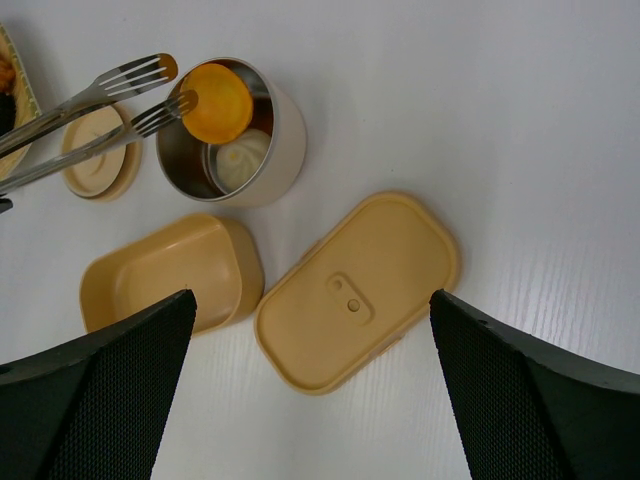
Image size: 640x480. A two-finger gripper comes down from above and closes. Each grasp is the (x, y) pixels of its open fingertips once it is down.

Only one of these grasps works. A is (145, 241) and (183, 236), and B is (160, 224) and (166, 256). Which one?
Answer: B

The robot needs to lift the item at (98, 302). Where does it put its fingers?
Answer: [[162, 223], [166, 254]]

